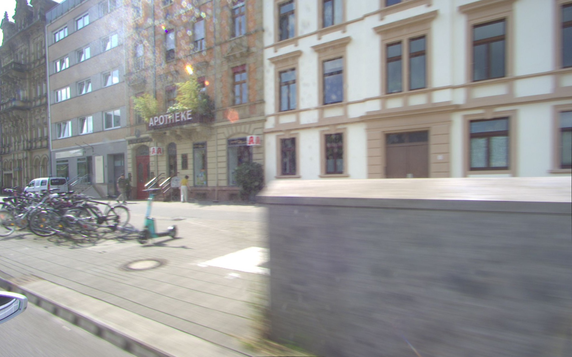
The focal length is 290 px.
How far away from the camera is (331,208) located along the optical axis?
2.21 metres

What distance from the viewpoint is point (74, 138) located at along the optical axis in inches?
1077

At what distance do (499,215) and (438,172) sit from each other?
36.4 feet

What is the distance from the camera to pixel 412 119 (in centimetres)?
1213

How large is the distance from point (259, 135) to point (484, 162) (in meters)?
10.5

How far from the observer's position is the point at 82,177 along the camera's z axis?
974 inches

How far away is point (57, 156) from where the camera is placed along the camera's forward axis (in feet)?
95.9

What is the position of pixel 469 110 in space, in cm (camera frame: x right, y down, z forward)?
(702, -270, 1120)

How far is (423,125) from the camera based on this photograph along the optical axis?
11.9 m

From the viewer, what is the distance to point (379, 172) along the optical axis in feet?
42.0

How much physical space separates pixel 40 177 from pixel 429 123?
126ft

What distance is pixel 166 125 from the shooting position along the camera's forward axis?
19.7 metres

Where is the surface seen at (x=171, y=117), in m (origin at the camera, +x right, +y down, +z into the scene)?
(-7.18, -3.98, 18.23)

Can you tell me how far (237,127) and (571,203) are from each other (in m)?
16.3

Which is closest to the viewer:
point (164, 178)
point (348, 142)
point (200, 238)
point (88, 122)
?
point (200, 238)

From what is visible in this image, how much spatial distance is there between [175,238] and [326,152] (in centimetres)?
908

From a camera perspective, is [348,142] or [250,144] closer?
[348,142]

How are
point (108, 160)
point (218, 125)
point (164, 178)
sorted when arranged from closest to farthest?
point (218, 125) < point (164, 178) < point (108, 160)

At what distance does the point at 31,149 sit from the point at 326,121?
34423 mm

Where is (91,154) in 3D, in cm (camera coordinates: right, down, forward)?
(-1732, -254, 2592)

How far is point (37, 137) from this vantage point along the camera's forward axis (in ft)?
104

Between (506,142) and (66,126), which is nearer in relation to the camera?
(506,142)

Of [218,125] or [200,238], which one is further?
[218,125]
